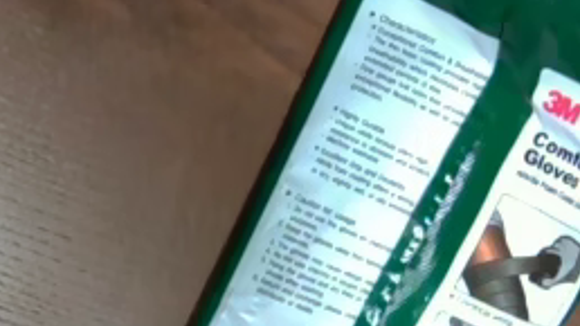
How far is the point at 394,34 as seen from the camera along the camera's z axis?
10.38 inches

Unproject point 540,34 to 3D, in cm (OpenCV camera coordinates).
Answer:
(8.6, -4.6, 28.0)

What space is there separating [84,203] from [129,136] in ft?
0.093

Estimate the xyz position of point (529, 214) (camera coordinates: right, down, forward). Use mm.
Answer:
(83, 18, 287)

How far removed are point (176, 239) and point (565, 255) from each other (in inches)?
5.68

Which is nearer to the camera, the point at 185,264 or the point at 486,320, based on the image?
the point at 185,264

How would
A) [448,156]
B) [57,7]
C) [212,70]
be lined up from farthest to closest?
1. [448,156]
2. [212,70]
3. [57,7]

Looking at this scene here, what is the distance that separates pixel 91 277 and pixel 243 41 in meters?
0.099

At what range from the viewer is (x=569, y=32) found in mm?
284

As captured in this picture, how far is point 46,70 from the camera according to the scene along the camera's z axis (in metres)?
0.235

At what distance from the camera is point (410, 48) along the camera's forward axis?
26.5cm

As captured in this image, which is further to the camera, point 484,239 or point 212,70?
point 484,239

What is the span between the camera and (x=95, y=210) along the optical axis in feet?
0.818

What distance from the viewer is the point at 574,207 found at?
294mm

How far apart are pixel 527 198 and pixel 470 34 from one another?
63 mm

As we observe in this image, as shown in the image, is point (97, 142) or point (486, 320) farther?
point (486, 320)

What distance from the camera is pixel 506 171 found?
280 millimetres

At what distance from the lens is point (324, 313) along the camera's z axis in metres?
0.272

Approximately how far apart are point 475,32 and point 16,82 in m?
0.160

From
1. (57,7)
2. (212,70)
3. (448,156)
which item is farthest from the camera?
(448,156)

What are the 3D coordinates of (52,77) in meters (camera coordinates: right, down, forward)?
(-0.080, -0.029, 0.236)

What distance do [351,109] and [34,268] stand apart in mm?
124

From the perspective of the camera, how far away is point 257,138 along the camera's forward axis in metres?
0.263
